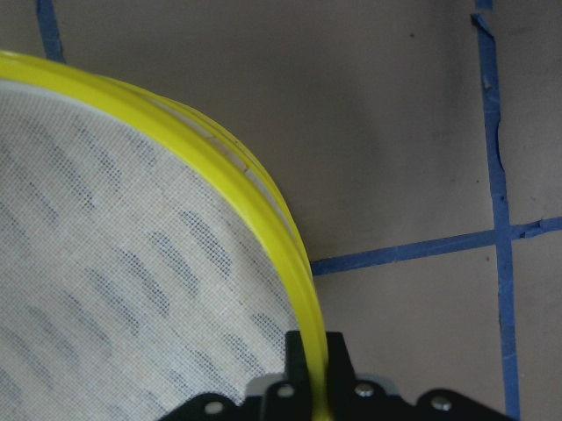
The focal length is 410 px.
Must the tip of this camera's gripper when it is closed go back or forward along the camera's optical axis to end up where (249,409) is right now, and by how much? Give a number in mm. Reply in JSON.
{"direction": "back", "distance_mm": 48}

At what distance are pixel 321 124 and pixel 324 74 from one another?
28mm

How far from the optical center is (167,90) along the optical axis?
9.10 inches

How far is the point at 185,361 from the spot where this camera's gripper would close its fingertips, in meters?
0.052

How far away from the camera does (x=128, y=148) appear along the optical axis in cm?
13.9

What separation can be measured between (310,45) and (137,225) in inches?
5.64

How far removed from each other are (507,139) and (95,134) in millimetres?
225

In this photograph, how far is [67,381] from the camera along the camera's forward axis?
0.544 ft

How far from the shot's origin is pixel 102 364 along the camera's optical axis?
165 millimetres

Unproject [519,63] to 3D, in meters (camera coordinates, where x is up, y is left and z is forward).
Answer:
(0.085, -0.137, 0.236)

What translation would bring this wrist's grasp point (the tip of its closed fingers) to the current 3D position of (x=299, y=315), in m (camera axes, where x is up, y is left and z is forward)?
(0.025, 0.006, -0.034)

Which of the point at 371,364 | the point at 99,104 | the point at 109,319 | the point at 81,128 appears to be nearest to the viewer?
the point at 99,104

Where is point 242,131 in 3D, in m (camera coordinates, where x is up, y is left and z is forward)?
(0.046, 0.023, 0.236)

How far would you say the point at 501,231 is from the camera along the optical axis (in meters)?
0.254

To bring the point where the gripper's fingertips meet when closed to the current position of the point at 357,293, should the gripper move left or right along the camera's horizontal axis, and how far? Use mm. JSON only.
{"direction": "right", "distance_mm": 35}

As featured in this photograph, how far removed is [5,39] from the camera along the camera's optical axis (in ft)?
0.731

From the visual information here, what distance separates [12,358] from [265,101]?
0.172 meters

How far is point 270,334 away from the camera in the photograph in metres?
0.159

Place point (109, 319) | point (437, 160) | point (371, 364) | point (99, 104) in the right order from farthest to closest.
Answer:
point (371, 364), point (437, 160), point (109, 319), point (99, 104)

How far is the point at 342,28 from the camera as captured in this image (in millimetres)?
229

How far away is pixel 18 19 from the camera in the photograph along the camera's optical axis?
0.221 m

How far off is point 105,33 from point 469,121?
213 millimetres

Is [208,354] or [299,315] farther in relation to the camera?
[208,354]

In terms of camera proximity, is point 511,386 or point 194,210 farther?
point 511,386

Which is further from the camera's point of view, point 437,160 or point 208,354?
point 437,160

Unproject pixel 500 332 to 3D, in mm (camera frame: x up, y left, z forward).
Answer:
(-80, -143, 266)

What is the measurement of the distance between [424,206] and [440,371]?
112 millimetres
